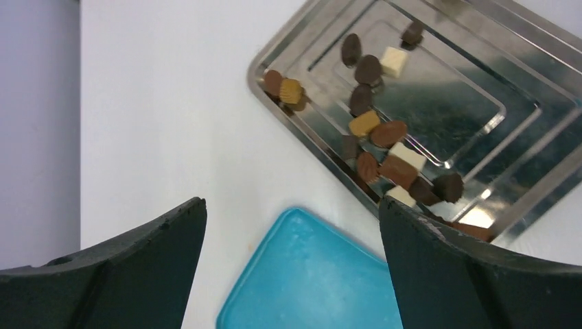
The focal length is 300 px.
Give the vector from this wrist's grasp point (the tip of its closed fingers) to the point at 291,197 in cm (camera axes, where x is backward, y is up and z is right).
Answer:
(-20.4, -2.0, -0.3)

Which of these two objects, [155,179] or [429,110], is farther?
[155,179]

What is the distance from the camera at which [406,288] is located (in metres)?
0.111

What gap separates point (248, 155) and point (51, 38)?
0.435m

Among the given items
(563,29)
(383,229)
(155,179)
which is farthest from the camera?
(155,179)

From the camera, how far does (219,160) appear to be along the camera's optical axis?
1.285 ft

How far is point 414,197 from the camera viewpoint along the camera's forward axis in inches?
11.65

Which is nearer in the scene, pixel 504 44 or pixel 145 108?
pixel 504 44

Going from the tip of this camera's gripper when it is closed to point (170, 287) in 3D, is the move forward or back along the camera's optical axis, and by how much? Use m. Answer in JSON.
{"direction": "back", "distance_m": 0.045}

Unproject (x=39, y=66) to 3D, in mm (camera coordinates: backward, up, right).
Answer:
(-479, 162, -417)

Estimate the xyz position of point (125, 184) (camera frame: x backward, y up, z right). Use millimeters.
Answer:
(-436, -29, -252)

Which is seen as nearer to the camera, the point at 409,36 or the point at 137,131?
the point at 409,36

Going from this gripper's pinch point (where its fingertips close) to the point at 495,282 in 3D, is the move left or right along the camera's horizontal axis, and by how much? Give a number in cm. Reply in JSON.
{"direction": "right", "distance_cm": 4.4}

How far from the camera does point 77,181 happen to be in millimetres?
475

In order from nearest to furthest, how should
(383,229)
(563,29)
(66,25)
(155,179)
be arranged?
(383,229), (563,29), (155,179), (66,25)

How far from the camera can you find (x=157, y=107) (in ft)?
1.443

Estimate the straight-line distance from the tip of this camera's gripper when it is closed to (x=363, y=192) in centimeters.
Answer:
19.1

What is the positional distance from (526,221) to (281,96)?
0.281m

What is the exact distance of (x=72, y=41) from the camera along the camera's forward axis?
53.1 centimetres

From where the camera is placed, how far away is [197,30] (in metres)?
0.439

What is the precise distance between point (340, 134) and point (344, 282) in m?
0.165

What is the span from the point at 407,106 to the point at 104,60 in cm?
48.6

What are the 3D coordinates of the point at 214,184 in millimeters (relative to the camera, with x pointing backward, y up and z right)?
(-388, -25, -106)

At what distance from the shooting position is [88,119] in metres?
0.481

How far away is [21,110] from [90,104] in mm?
88

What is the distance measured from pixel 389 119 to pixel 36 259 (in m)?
0.523

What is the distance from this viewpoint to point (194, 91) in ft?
1.387
